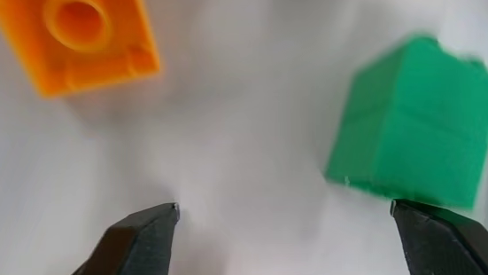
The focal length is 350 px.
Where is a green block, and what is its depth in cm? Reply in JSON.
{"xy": [417, 125], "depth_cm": 9.0}
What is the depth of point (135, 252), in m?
0.071
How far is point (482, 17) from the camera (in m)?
0.134
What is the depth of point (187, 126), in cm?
11.0
